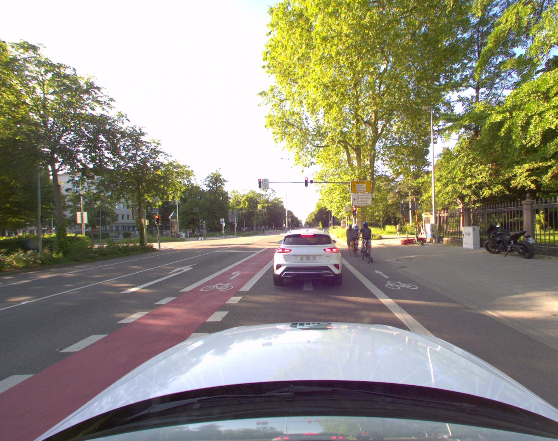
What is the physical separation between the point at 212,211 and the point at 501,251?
61.1m

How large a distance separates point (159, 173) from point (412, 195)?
67.8m

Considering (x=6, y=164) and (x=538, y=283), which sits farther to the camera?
(x=6, y=164)

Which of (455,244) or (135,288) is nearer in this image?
(135,288)

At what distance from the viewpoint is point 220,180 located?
65725mm

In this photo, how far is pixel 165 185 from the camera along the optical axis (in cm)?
2330

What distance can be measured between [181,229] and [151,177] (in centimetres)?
4423

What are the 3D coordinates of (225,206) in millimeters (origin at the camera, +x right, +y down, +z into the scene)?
(-13365, -3539, 68195)

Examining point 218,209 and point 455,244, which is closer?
point 455,244

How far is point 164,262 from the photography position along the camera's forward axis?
12757 mm

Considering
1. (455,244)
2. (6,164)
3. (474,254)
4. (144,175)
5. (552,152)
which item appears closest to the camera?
(552,152)

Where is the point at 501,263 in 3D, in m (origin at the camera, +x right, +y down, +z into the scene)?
(7.19, 1.38, 7.37)

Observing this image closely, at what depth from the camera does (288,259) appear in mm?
6264

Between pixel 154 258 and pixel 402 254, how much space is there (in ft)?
45.4

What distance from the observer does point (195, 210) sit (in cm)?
6254

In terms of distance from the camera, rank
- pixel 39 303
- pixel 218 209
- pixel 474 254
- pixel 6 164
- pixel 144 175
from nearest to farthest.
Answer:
pixel 39 303 → pixel 474 254 → pixel 6 164 → pixel 144 175 → pixel 218 209

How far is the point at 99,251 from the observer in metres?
17.8

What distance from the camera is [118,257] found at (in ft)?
60.3

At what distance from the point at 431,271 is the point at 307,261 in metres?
4.43

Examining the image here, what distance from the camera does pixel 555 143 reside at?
6.69 meters

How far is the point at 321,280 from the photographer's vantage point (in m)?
6.53

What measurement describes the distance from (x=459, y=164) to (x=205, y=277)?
1605 cm

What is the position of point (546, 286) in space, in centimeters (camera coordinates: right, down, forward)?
(588, 142, 489)
